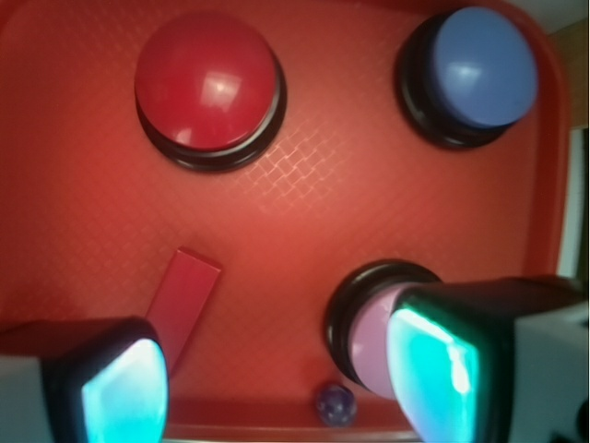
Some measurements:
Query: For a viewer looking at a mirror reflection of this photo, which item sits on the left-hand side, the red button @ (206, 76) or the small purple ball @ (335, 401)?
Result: the small purple ball
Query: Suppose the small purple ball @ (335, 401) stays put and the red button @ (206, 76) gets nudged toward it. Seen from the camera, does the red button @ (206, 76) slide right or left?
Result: right
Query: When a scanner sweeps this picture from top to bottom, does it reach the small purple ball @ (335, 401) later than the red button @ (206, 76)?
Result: yes
